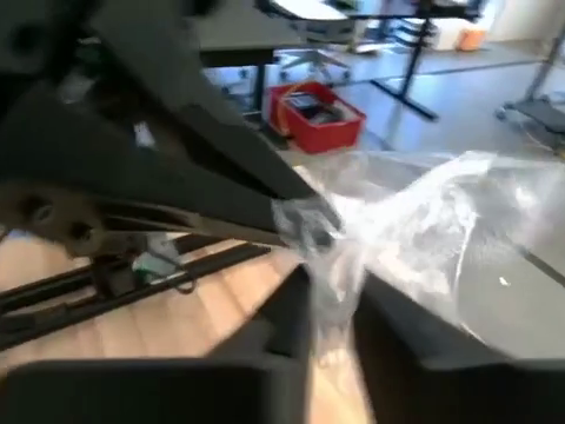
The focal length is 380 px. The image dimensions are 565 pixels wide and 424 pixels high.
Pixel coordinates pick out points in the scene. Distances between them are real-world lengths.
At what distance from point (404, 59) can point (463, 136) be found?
5.204 ft

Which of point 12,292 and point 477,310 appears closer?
point 12,292

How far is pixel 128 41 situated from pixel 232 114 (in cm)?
2.7

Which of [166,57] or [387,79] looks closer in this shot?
[166,57]

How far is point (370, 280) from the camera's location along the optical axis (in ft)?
0.298

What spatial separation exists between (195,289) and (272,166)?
0.480 m

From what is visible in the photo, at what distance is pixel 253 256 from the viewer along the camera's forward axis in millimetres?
601

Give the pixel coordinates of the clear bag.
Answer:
(311,224)

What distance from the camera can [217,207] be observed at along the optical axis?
9.0 cm

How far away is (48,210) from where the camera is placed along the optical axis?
89 mm

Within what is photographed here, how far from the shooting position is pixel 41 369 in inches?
1.39

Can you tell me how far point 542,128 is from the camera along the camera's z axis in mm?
3079

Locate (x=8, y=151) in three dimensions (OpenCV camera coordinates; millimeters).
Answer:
(-52, -11, 73)

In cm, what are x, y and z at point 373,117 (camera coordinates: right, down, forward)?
(71.8, -74.3, 296.2)

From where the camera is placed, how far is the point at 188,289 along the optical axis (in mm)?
540

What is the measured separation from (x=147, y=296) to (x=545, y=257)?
2188 mm

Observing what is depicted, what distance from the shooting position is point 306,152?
236.5 centimetres

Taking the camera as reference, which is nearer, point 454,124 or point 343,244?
point 343,244
